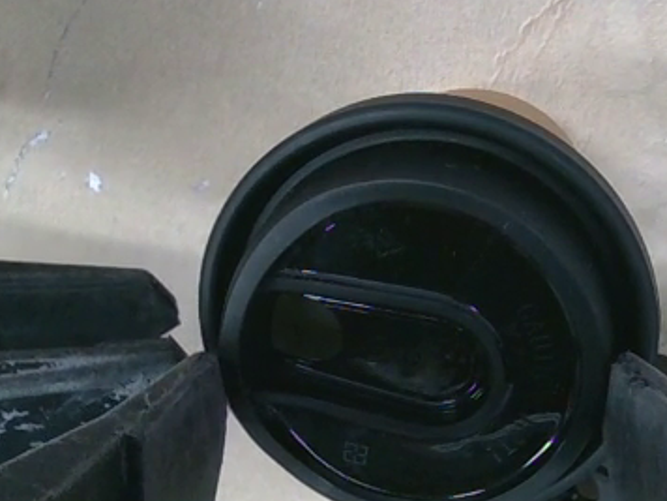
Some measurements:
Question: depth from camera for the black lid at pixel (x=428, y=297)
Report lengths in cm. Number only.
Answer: 14

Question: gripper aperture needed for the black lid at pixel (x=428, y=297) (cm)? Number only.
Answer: 8

